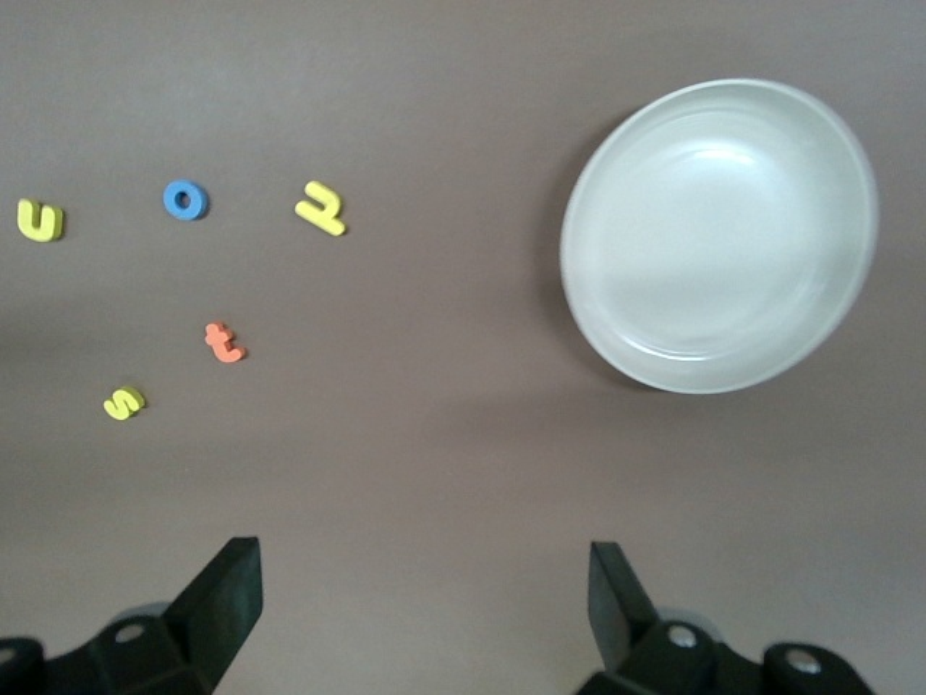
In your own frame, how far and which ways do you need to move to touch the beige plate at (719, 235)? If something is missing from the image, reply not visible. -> Go 7 in to the right, 4 in up and 9 in forward.
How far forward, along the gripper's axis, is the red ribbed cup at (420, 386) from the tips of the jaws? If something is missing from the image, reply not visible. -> not visible
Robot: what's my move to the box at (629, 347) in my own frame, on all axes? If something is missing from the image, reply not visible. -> not visible
